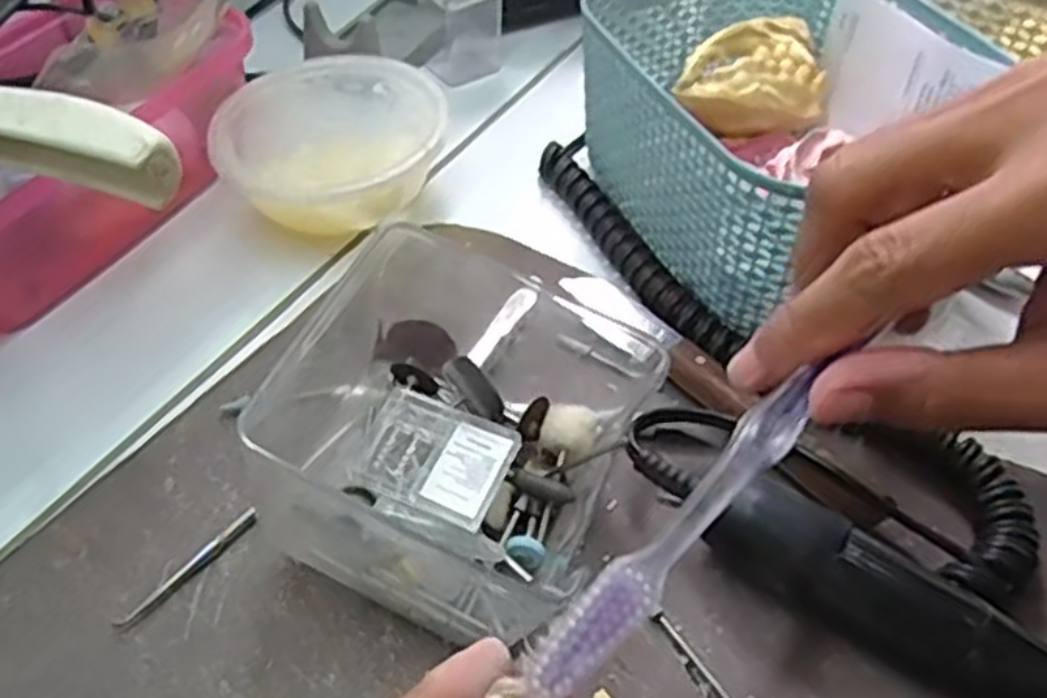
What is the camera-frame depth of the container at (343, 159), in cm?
41.4
